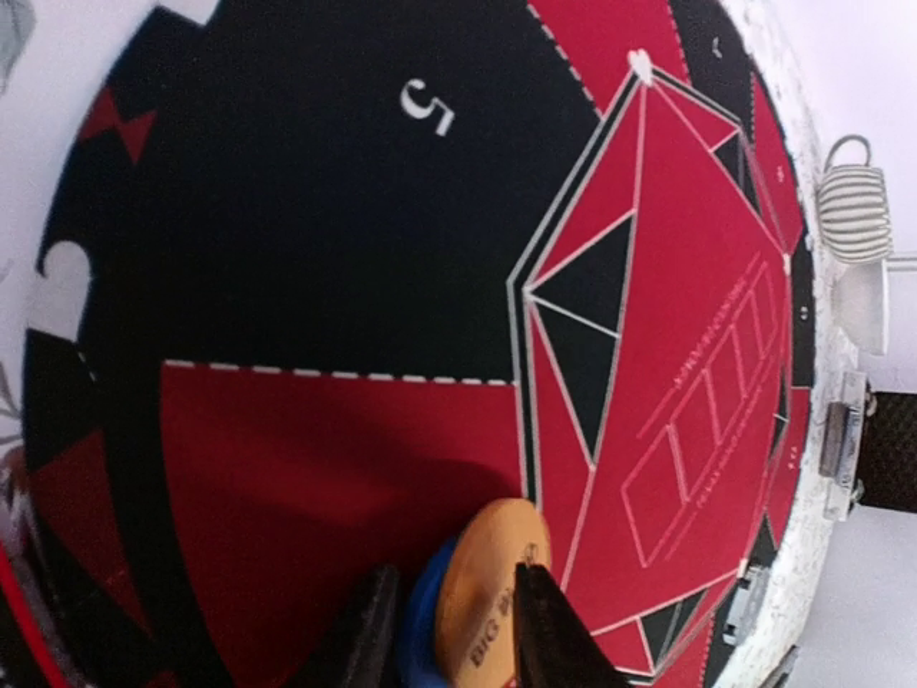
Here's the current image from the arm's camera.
Alignment to the blue chip, two components please: lateral and vertical. I need it in cm.
=> left 0.8, then down 0.8
I want to know how far the blue chip is from the camera. I need it in cm.
=> 8.5
